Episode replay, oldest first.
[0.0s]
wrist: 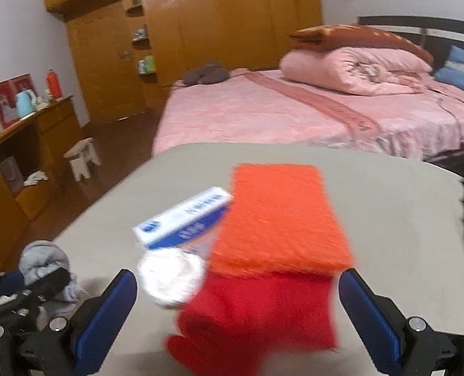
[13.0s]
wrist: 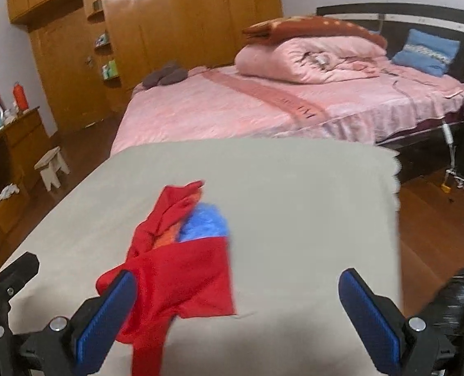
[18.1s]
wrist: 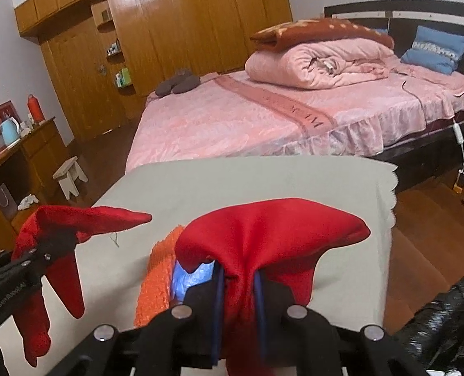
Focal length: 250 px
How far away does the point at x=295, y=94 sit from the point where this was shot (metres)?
1.03 m

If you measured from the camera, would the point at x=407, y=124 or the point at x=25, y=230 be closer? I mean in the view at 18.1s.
the point at x=25, y=230

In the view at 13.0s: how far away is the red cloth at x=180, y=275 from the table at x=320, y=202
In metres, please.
0.19 m

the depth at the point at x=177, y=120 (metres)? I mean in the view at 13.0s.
0.85 m

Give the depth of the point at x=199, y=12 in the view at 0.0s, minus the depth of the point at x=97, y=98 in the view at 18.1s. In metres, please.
-0.66 m

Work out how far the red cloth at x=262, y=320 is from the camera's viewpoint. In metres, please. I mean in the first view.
0.15 m

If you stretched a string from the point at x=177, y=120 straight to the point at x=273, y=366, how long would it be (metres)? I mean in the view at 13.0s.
0.82 m

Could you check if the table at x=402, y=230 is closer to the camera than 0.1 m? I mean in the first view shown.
nope

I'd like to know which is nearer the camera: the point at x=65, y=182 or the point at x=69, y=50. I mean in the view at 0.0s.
the point at x=65, y=182

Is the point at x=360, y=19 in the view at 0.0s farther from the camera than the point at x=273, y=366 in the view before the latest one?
yep

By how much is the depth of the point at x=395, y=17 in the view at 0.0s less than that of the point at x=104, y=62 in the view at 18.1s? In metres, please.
1.37 m

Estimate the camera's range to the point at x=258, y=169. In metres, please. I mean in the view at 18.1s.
0.45 m

